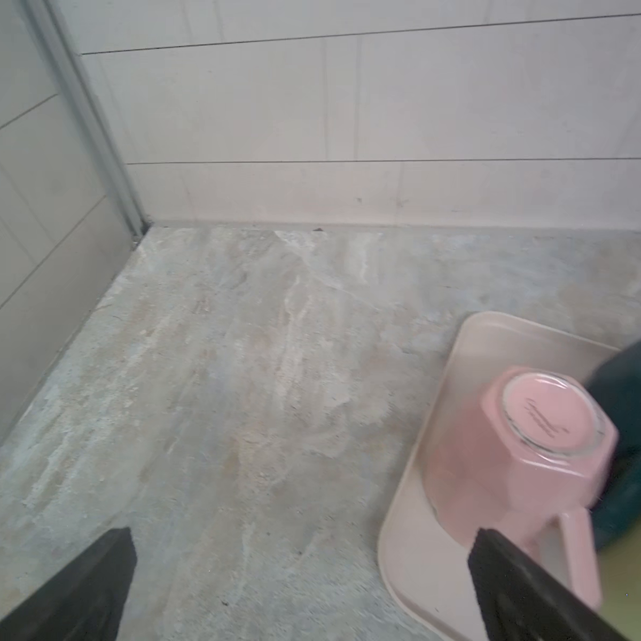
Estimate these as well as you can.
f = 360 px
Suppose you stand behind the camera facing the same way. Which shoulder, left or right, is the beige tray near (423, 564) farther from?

left

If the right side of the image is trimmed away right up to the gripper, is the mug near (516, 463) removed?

yes

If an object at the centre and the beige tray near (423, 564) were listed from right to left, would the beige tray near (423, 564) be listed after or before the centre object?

before

